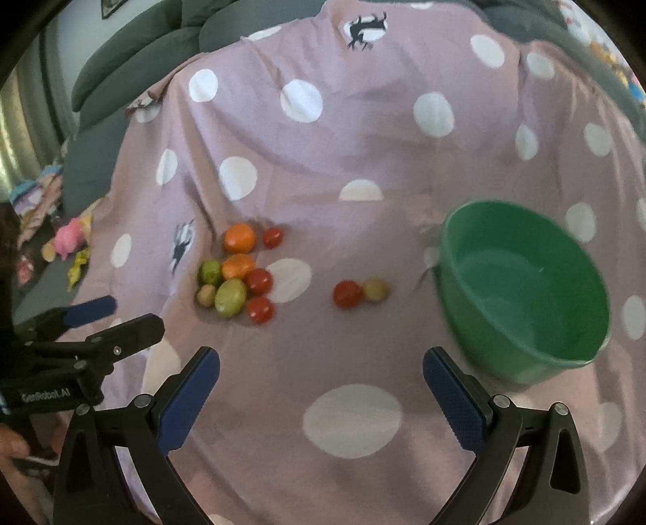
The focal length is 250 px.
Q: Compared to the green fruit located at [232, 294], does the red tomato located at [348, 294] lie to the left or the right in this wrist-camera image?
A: right
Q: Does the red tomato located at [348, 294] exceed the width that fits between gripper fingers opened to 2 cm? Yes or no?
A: yes
